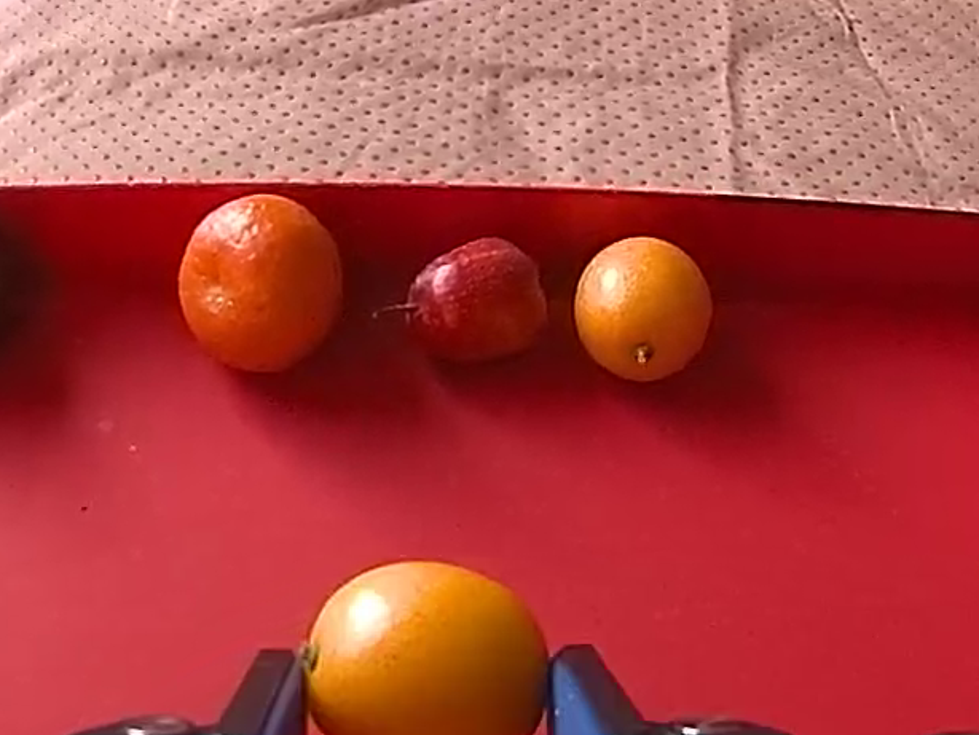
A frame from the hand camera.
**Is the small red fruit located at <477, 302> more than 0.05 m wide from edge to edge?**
no

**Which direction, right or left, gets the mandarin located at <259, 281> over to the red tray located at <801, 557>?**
right

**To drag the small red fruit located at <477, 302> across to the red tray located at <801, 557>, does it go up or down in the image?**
down

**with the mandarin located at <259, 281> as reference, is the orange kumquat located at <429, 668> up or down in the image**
down

